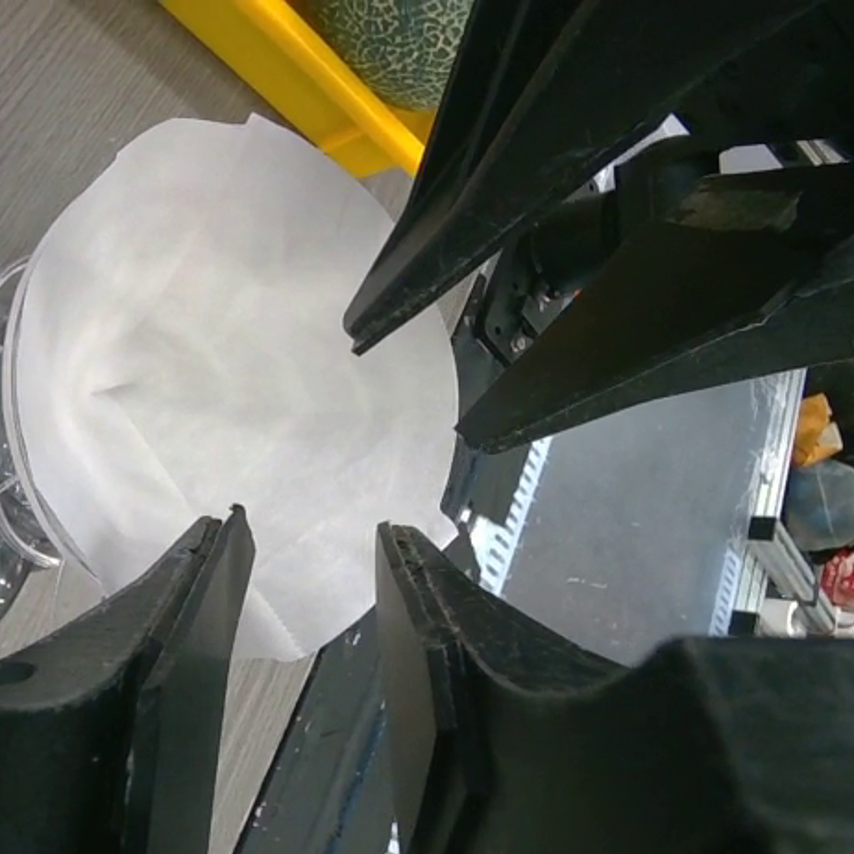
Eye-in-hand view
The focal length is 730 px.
fingertips to the yellow tray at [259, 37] - 274 mm
